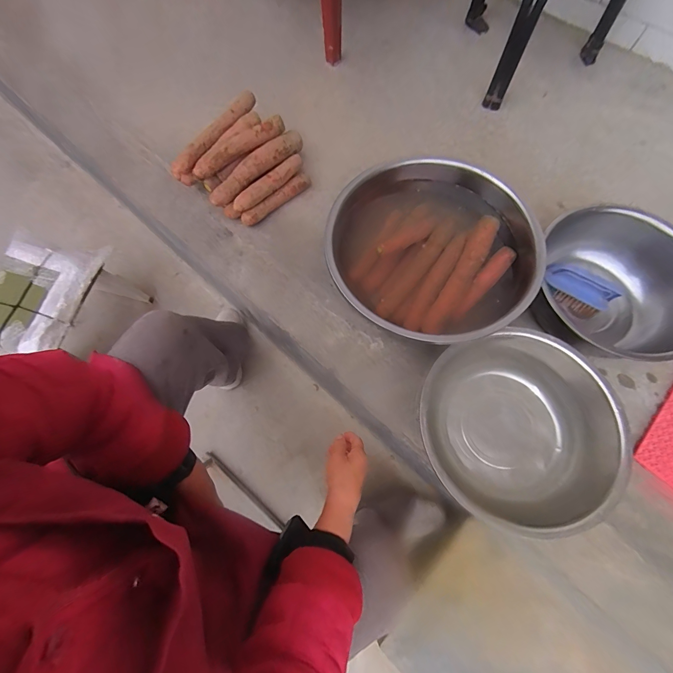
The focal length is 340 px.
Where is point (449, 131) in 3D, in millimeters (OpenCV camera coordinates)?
(282, -511, 844)

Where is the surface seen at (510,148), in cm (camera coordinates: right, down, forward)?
(42.2, -45.6, 82.4)

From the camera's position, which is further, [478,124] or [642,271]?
[478,124]

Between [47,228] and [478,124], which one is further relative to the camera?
[47,228]

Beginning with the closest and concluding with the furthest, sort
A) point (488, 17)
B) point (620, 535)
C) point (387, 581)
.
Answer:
point (387, 581), point (620, 535), point (488, 17)

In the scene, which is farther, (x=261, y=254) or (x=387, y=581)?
(x=261, y=254)

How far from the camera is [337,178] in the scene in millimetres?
790

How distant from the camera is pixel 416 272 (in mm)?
638

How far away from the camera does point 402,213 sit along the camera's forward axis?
665mm

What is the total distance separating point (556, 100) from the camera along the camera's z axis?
87.3 centimetres

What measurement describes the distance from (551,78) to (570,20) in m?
0.228

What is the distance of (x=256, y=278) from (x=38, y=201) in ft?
3.278

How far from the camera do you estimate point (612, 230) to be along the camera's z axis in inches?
24.12

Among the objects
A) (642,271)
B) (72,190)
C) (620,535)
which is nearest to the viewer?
(620,535)

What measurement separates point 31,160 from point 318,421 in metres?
1.276

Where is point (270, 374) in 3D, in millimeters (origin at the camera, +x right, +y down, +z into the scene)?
(-187, 109, 964)

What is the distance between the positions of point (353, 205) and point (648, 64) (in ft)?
3.092

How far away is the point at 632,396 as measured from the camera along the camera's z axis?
0.609 metres

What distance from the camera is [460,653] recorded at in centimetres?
61.8

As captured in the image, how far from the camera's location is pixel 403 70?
95.3 centimetres

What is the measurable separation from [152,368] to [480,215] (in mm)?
624

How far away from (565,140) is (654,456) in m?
0.717

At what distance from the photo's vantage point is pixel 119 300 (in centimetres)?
102.0
